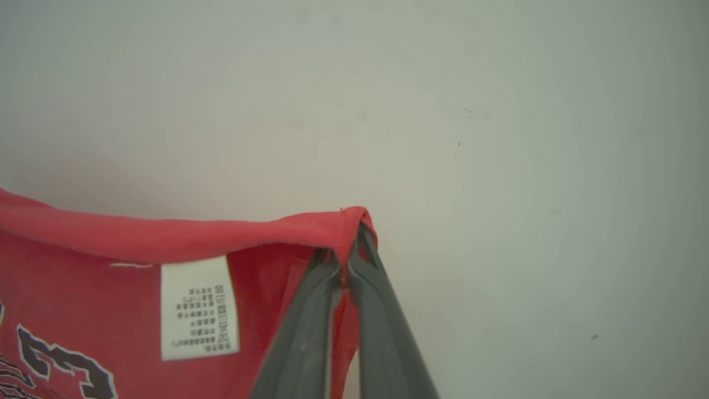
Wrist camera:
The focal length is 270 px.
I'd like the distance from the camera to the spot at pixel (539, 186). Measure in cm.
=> 27cm
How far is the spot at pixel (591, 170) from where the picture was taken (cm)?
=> 25cm
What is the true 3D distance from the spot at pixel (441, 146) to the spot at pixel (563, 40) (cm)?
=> 13cm
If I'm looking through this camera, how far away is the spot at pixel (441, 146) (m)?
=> 0.27m
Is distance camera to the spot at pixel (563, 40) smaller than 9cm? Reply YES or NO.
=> NO
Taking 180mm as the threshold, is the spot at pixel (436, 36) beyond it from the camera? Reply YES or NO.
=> YES
